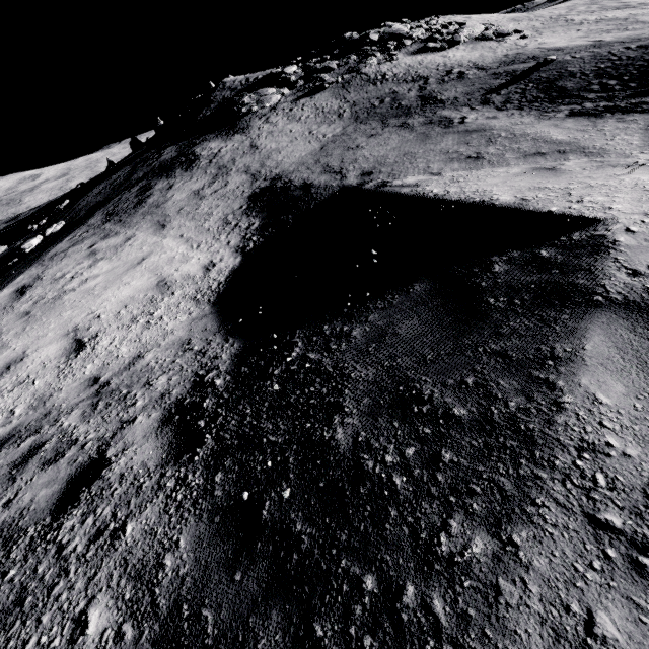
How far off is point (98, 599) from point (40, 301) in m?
8.15

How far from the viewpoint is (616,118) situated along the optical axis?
7.19 m

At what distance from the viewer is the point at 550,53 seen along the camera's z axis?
13.6 meters

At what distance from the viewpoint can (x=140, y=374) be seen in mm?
4805

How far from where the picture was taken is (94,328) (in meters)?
6.29

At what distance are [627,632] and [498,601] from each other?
1.34 feet

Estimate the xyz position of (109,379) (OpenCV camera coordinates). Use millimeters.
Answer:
(-3271, 839, 4926)

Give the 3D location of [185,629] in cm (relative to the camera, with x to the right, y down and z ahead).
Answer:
(-78, 171, 183)

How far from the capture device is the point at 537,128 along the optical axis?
7812 millimetres

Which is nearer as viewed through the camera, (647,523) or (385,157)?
(647,523)

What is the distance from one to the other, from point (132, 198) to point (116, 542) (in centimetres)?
1472

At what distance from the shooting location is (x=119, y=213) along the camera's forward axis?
12586 mm

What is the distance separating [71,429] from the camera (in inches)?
157

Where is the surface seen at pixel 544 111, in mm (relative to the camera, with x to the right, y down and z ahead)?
(6073, -5905, 8977)

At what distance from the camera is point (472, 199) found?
4.87 meters

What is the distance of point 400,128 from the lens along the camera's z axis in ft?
39.0

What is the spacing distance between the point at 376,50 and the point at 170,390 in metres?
26.1

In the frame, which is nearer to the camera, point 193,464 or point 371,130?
point 193,464

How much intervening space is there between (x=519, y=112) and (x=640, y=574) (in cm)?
1177

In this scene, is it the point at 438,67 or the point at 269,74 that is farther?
the point at 269,74

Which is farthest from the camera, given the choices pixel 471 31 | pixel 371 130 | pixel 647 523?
pixel 471 31

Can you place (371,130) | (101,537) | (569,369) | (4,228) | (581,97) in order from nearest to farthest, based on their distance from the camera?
(569,369)
(101,537)
(581,97)
(371,130)
(4,228)

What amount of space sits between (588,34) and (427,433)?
23.5 m
